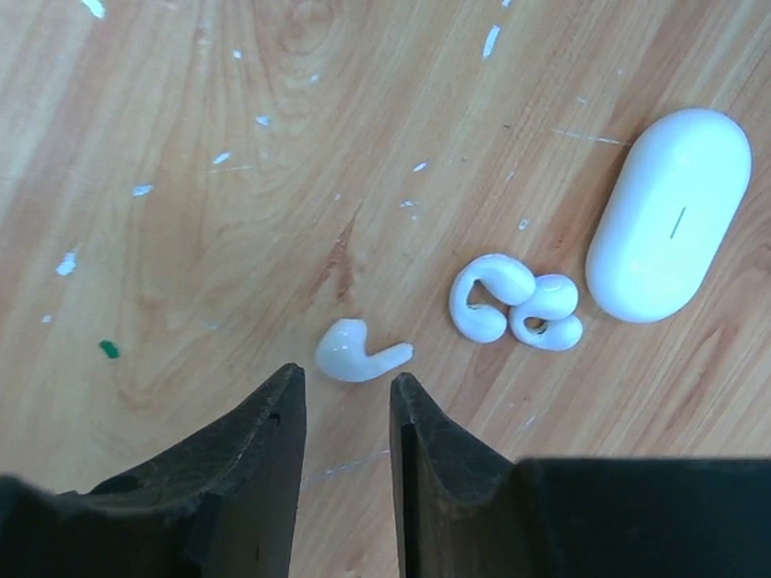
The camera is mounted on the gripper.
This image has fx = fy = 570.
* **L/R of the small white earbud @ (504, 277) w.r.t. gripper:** right
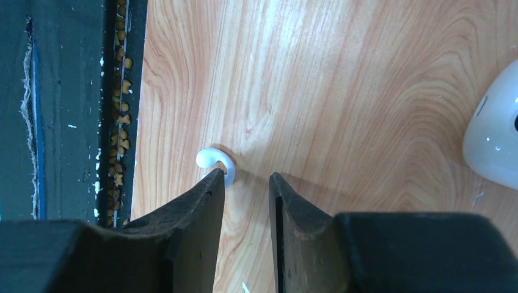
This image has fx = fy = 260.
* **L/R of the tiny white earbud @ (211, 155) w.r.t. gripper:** left
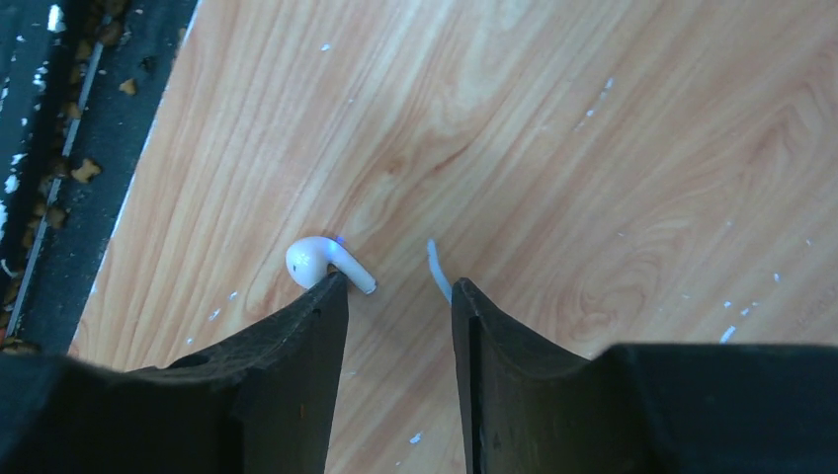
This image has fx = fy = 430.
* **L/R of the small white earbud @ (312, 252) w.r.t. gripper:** left
